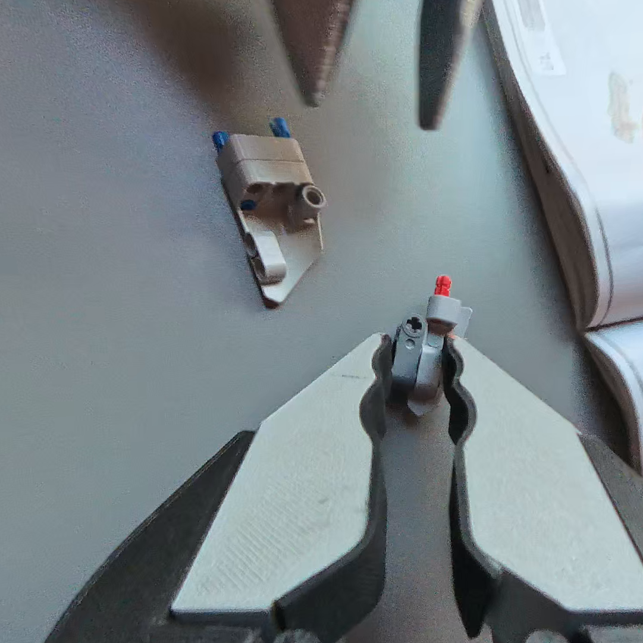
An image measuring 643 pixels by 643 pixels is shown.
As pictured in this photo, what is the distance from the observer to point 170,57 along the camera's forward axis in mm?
177

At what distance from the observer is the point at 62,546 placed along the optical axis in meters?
0.13

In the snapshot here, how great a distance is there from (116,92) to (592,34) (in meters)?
0.18

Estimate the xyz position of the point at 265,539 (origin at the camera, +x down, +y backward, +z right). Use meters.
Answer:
(0.034, -0.072, -0.008)

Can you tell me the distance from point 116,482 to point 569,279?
160 mm

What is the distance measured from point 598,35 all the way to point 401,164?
109mm

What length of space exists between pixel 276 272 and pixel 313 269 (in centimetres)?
1.4

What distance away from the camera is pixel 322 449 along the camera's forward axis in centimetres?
9.0

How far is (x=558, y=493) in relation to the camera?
0.07m

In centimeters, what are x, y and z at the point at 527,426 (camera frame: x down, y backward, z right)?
(2.1, -8.9, 4.2)

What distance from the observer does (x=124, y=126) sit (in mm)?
169

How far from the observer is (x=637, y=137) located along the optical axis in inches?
7.02

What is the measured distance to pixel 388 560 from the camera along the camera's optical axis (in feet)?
0.45

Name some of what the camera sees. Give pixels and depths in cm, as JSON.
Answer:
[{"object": "red pin", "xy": [442, 287], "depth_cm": 15.6}]

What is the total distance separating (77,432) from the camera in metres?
0.14
